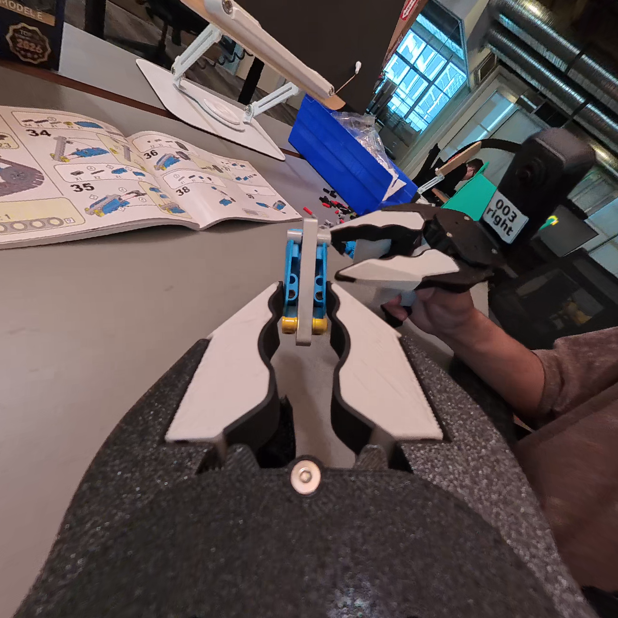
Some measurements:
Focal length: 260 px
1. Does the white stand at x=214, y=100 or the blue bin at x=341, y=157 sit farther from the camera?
The blue bin
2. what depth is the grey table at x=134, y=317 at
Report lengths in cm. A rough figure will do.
16 cm
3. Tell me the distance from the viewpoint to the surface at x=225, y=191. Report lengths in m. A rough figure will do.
0.29 m
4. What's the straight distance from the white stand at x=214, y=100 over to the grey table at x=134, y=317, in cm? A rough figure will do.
49 cm
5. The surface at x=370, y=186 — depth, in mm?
532 mm
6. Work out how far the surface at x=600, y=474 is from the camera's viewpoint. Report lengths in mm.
231 mm
